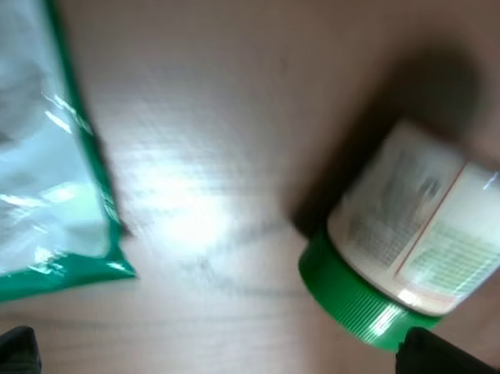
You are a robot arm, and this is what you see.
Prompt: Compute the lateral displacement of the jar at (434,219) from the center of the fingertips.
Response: 8.0 cm to the right

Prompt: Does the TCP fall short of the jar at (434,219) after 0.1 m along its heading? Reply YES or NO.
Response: NO

